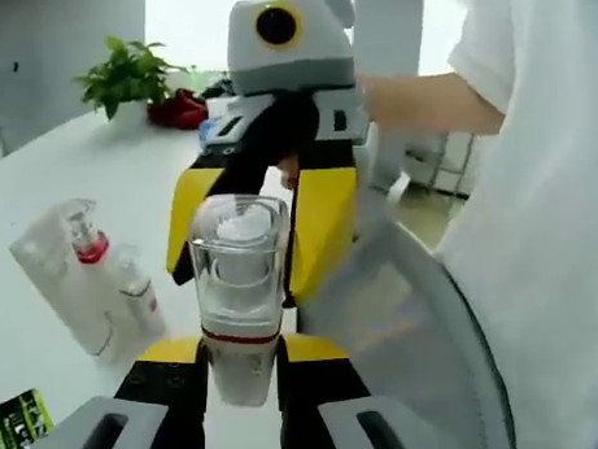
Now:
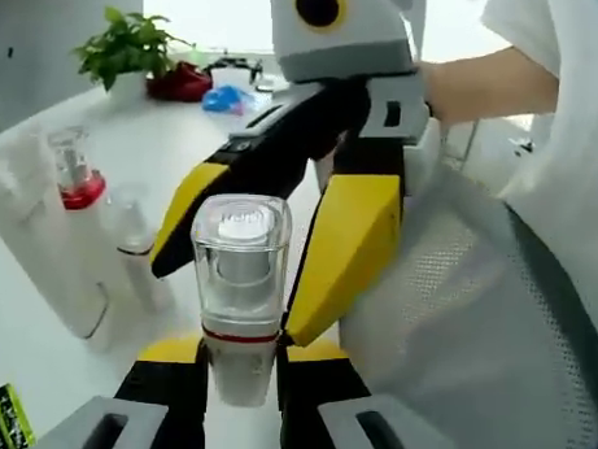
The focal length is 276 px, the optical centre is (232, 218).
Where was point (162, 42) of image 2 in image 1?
[160, 71]
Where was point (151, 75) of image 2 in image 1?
[151, 101]
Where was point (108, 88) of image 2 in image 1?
[110, 117]
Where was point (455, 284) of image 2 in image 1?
[392, 324]
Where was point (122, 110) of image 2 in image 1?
[124, 138]
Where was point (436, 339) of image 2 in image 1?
[375, 367]
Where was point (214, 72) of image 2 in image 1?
[209, 102]
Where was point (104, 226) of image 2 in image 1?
[109, 273]
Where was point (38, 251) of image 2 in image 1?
[63, 298]
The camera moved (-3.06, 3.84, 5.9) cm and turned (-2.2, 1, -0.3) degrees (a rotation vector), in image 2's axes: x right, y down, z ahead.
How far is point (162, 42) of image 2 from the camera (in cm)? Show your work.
Same point in image 1: (160, 71)
Lens distortion: too large to triangulate
Estimated depth ≈ 79.7 cm
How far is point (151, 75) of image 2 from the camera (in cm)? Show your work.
Same point in image 1: (151, 101)
Lens distortion: too large to triangulate
Estimated depth ≈ 90.5 cm
